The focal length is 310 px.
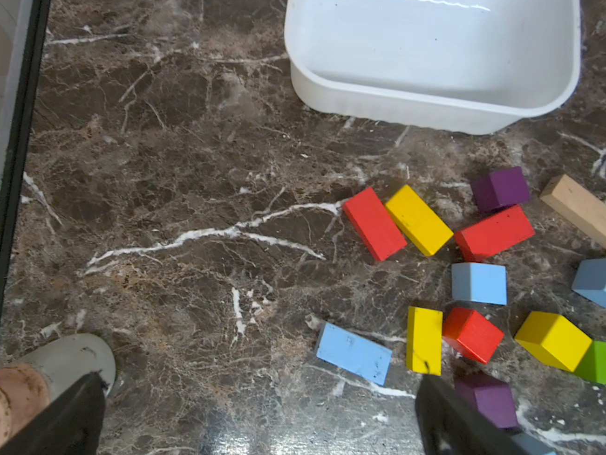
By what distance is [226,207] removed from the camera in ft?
0.983

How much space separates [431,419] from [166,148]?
29.8cm

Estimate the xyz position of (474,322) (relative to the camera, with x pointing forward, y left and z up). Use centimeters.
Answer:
(28.0, -13.7, -7.2)

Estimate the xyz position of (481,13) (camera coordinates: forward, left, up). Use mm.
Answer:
(354, -187, 215)

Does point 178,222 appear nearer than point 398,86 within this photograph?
Yes

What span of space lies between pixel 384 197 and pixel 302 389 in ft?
0.600

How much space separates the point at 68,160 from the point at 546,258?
474 millimetres

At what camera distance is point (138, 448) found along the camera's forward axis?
263mm

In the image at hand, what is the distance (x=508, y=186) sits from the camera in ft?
0.991

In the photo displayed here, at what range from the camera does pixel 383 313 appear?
0.303 metres

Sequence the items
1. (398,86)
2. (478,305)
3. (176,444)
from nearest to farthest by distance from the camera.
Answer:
(176,444), (478,305), (398,86)

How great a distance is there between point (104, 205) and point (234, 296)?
15.4cm

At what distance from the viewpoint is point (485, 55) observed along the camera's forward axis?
349 millimetres

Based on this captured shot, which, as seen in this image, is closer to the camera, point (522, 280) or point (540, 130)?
point (522, 280)

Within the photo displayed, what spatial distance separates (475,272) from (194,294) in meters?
0.247

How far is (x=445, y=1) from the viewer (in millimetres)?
349

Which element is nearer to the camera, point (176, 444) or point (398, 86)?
point (176, 444)

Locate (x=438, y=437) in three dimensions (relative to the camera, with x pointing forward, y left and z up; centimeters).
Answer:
(9.3, -3.6, -5.3)

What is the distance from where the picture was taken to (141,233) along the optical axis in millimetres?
287

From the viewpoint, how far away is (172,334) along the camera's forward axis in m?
0.278

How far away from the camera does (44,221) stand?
277 mm

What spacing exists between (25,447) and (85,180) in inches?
11.50

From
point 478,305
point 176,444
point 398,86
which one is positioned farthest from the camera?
point 398,86
